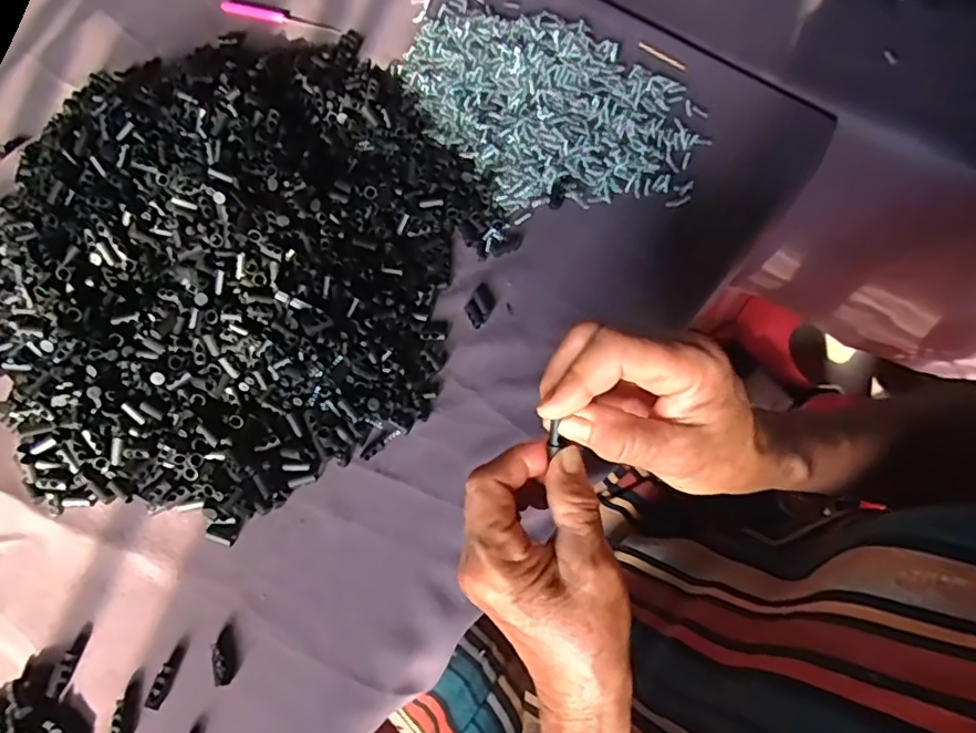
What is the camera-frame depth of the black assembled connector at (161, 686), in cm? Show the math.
Edges: (169, 662), (149, 708)
Actual size parallel to the image plane: about 2.9 cm
Size in the image = sqrt((169 - 149)^2 + (708 - 662)^2) = 50 px
Focal length: about 620 px
Depth = focal length * actual size / size in the image = 620 * 2.9 / 50 = 36.0 cm
